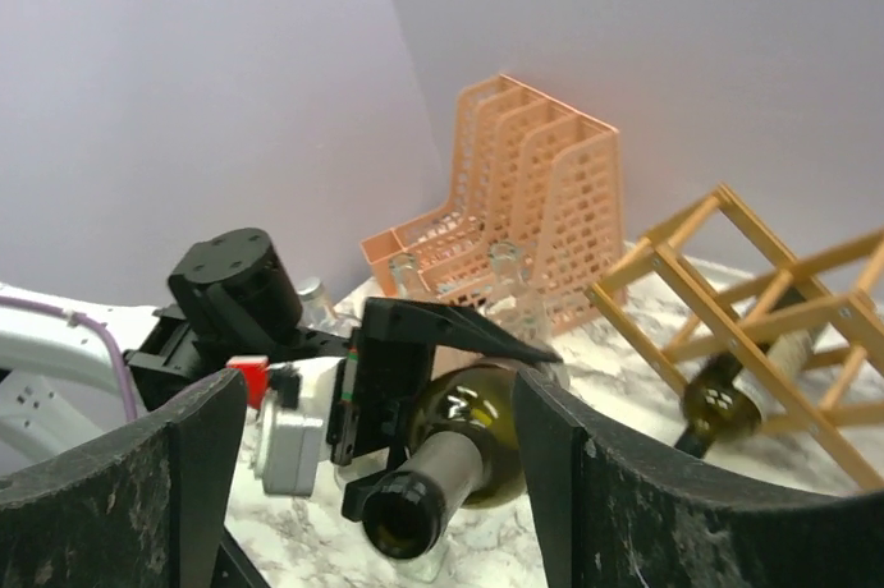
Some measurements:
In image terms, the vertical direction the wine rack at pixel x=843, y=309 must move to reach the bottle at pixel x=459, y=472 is down.
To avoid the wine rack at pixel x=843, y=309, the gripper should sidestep left.
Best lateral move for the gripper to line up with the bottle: right.
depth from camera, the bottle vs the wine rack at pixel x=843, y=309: closer
